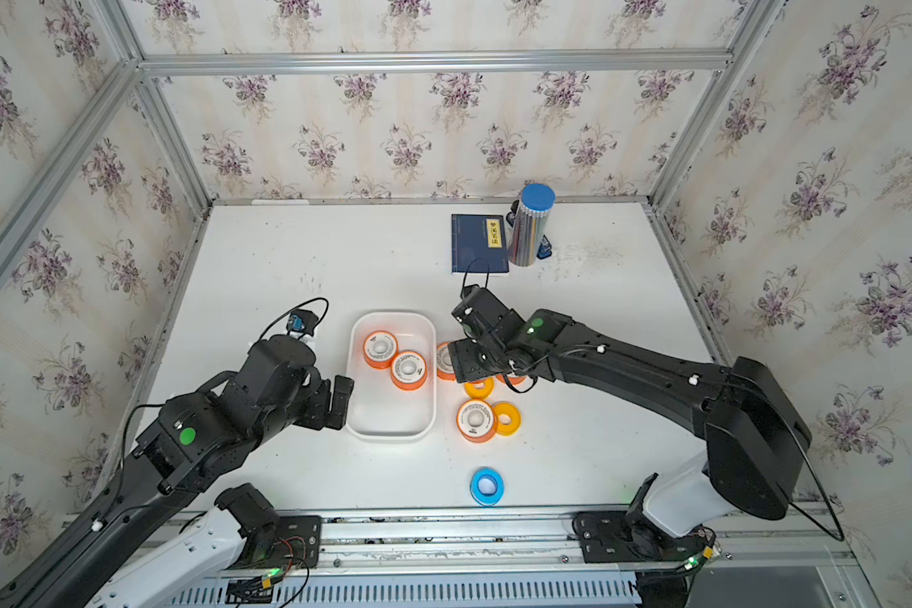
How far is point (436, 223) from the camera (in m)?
1.19
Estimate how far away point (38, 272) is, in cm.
73.5
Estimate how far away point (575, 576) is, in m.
0.73
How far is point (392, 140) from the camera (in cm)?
115.1
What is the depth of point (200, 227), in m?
1.24
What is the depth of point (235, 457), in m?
0.47
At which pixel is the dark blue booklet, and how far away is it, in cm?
(478, 241), 114.0 cm
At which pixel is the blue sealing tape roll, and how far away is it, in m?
(487, 487), 0.803 m
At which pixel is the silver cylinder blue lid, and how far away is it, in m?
(527, 220), 0.987 m
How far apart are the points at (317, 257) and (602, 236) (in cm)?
68.8
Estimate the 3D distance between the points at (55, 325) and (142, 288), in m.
0.24
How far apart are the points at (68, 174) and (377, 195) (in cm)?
68.4
